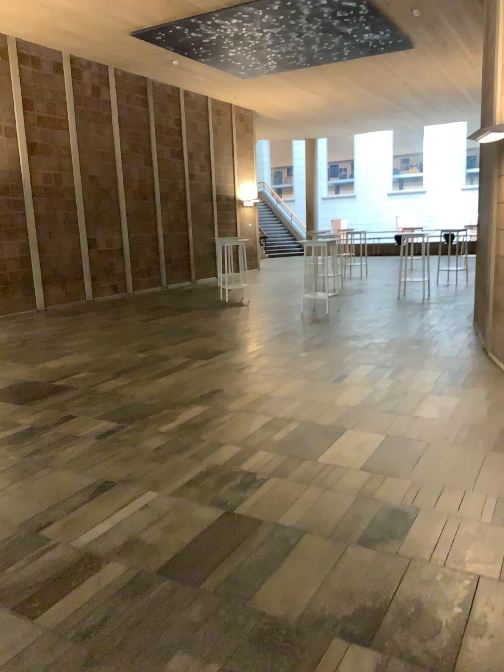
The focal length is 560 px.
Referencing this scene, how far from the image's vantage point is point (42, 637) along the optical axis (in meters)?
2.09

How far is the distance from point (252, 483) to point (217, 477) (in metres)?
0.22

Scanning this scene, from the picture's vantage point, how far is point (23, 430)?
4148 mm

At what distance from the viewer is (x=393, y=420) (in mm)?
4160

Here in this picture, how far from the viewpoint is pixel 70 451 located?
3762 millimetres

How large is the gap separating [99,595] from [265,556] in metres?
0.73

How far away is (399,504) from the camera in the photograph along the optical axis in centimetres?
295

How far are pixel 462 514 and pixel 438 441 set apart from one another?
3.14 ft

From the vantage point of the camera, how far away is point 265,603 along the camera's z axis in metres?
2.21

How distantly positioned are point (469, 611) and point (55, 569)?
174 centimetres

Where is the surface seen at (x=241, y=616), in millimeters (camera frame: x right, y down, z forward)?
(-44, 1089, 2145)

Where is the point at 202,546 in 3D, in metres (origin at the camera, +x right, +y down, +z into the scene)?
(-0.24, 1.00, 2.63)

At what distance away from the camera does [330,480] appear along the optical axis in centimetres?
324

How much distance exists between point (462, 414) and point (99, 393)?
119 inches

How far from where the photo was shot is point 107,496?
3.13 metres

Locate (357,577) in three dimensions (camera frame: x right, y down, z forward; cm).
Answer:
(44, 103, 236)

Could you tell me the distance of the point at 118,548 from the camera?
2.62m
